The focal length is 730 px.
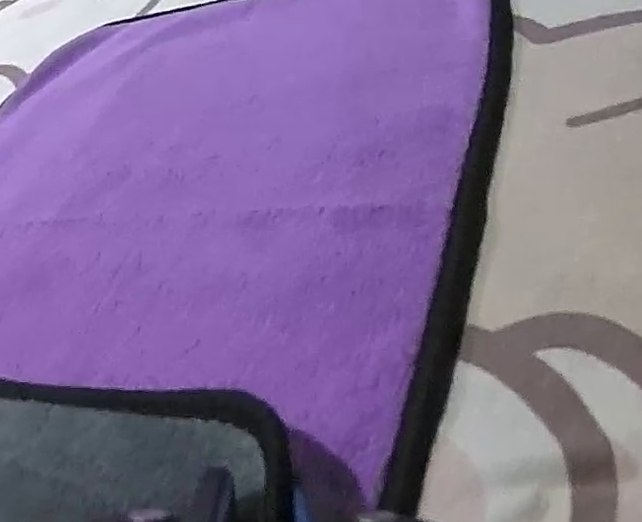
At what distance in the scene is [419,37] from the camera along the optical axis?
1.017 feet

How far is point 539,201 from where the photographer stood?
0.224 meters

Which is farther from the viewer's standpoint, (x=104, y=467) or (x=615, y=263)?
(x=615, y=263)

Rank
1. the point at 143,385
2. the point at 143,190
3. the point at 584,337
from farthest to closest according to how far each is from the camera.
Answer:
the point at 143,190 > the point at 143,385 > the point at 584,337

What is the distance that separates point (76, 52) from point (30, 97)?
0.046 metres

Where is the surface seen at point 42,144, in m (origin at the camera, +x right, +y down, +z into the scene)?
(-0.140, -0.061, 0.351)

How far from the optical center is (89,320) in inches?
9.51

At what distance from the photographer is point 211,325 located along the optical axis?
0.222 meters

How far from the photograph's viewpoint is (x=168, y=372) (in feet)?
0.698

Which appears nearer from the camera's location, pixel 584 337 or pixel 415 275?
pixel 584 337

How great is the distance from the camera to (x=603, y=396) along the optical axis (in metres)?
0.169

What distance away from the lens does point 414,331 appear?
7.75 inches

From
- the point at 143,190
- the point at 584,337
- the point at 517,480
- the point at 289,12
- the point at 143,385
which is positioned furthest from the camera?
the point at 289,12

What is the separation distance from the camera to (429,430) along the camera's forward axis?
17.7 cm

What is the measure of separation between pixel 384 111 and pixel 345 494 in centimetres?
15.8

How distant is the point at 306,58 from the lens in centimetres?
32.7

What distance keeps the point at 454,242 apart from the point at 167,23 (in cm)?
27.2

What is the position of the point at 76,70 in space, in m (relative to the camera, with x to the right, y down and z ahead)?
(-0.144, -0.116, 0.410)

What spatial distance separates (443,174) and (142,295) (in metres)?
0.109

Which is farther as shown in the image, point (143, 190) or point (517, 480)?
point (143, 190)

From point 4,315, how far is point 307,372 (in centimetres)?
13.2

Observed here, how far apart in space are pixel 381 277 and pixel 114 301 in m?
0.093

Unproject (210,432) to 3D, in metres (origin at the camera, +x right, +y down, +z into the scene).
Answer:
(-0.025, 0.039, 0.162)
